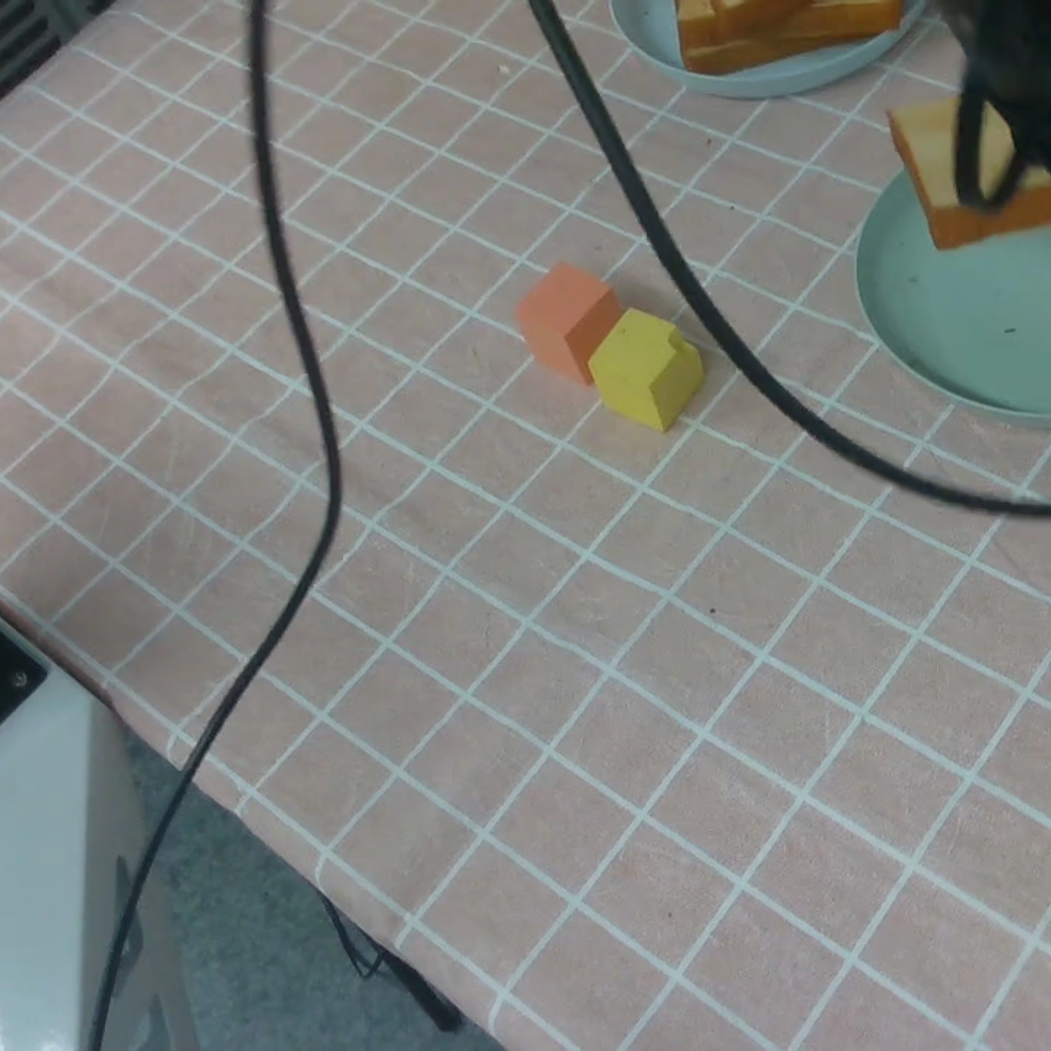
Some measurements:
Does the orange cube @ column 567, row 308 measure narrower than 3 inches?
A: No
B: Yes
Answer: B
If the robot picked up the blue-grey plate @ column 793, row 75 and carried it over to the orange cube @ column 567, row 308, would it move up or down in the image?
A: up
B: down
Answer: B
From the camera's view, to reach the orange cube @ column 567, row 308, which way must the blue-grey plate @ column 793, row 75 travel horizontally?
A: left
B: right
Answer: A
